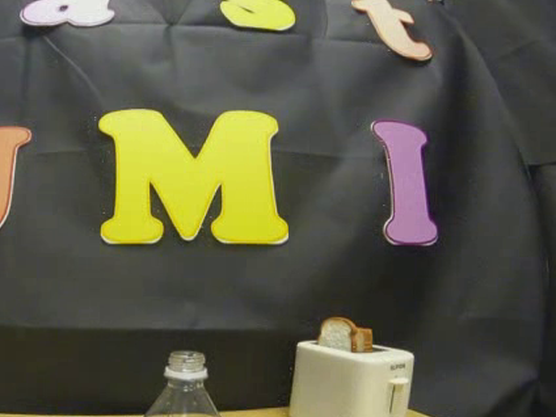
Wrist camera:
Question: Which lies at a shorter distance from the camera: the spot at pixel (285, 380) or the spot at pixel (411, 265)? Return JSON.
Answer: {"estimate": "spot at pixel (285, 380)"}

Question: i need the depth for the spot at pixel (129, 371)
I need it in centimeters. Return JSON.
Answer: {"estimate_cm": 59.4}

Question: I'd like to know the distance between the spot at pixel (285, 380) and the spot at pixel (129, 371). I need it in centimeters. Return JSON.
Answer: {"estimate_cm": 29.6}

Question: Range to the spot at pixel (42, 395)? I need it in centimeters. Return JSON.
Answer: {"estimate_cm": 53.0}

